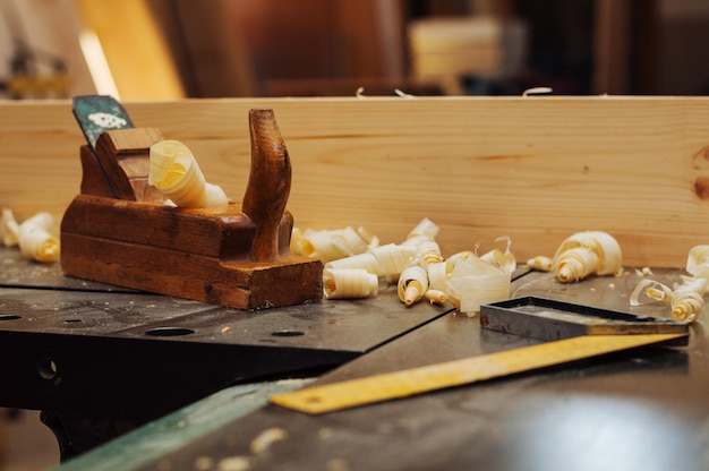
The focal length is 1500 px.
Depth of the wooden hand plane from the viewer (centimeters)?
112
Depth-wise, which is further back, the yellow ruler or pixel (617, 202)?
pixel (617, 202)
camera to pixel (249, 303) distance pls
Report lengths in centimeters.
107
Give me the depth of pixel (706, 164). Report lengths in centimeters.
122
